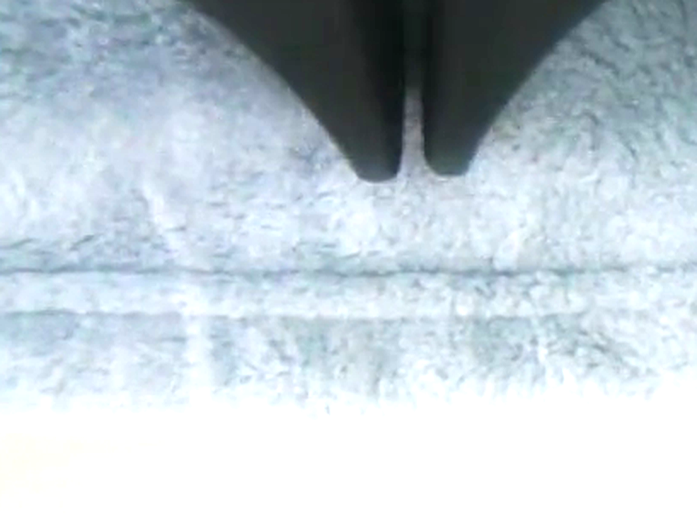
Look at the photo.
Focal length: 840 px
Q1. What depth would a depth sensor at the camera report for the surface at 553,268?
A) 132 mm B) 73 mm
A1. A) 132 mm

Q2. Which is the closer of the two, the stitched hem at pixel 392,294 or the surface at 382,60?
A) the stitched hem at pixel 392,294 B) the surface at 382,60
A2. B) the surface at 382,60

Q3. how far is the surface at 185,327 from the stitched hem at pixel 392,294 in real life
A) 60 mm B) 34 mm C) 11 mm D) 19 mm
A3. B) 34 mm

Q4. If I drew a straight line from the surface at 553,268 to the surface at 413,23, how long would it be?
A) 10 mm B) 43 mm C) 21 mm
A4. B) 43 mm

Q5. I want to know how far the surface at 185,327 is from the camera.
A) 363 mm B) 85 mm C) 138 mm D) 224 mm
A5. C) 138 mm

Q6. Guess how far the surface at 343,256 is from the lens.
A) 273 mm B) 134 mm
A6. B) 134 mm

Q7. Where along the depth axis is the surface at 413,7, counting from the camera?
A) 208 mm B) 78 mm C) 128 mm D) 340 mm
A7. C) 128 mm

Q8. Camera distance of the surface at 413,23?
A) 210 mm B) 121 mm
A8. B) 121 mm

